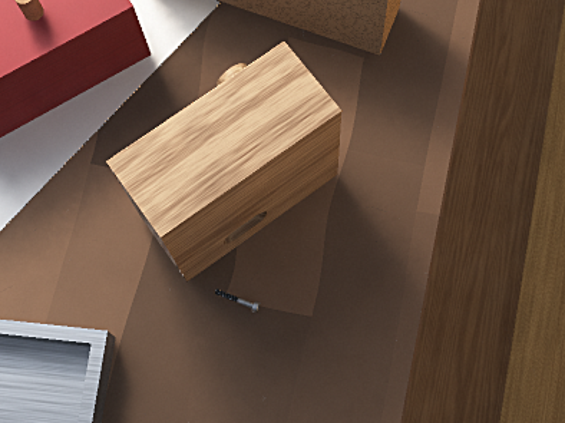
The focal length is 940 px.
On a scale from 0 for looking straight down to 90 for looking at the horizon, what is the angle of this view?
17 degrees

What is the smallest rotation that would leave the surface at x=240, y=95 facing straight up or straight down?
0 degrees

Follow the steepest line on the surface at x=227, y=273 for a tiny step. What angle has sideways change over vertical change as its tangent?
90 degrees

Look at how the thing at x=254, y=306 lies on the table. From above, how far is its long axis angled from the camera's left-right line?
22 degrees

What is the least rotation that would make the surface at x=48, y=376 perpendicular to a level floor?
90 degrees

